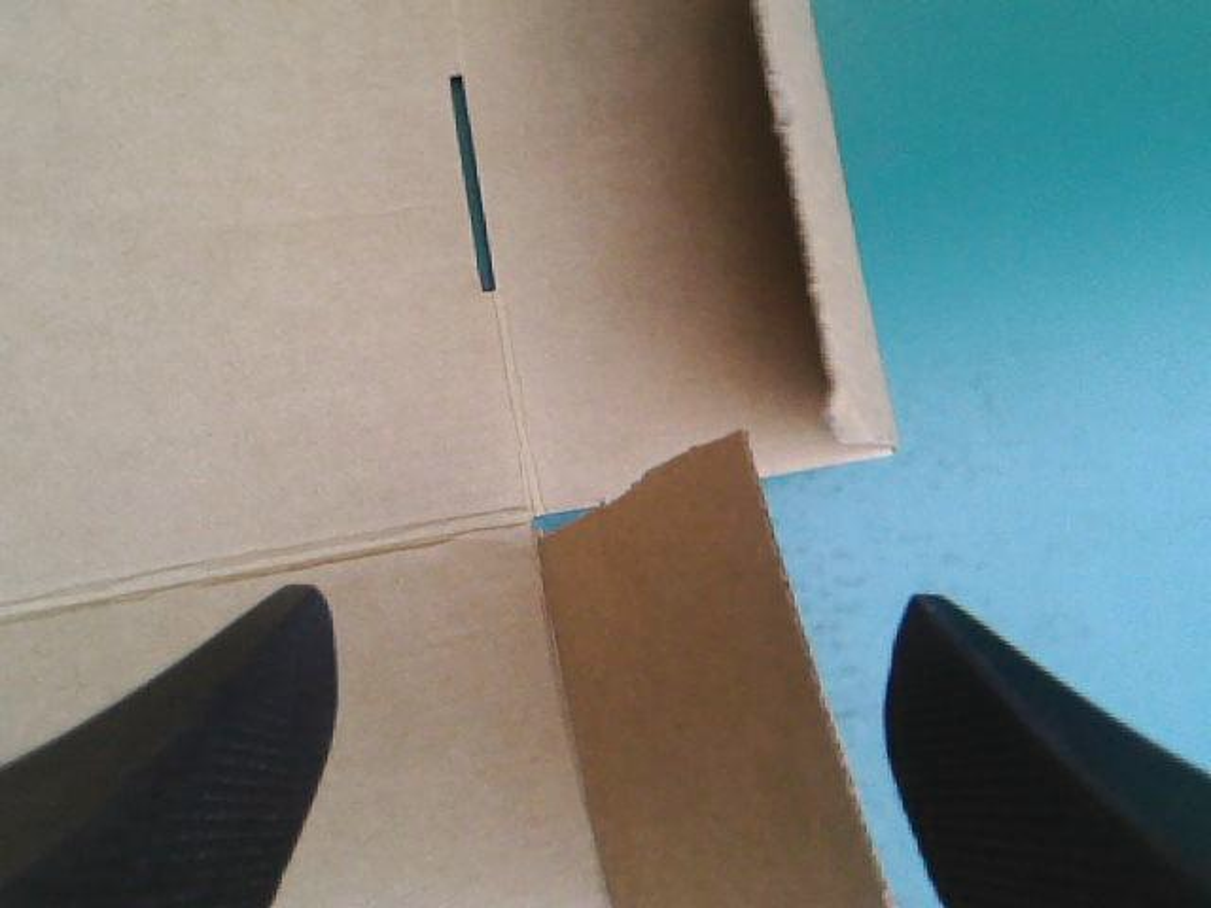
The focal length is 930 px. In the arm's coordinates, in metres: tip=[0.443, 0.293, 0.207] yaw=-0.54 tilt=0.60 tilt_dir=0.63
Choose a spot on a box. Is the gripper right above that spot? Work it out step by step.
Box: at (375, 282)
Spot straight below the gripper: (486, 619)
Error right in the image ~ -0.032 m
Error up in the image ~ 0.082 m
Image right, in the arm's axes = (cos(yaw), sin(yaw)) = (cos(-0.54), sin(-0.54)) = (0.858, -0.514)
Image up, in the arm's axes = (-sin(yaw), cos(yaw)) = (0.514, 0.858)
Move = error right * image right + error up * image up = -0.032 * (0.858, -0.514) + 0.082 * (0.514, 0.858) = (0.015, 0.087) m
Goal = tip + move = (0.443, 0.293) + (0.015, 0.087) = (0.458, 0.380) m
Distance to move = sqrt(0.015**2 + 0.087**2) = 0.088 m
Lined up (within 0.02 m)? 0.088 >= 0.02, so no
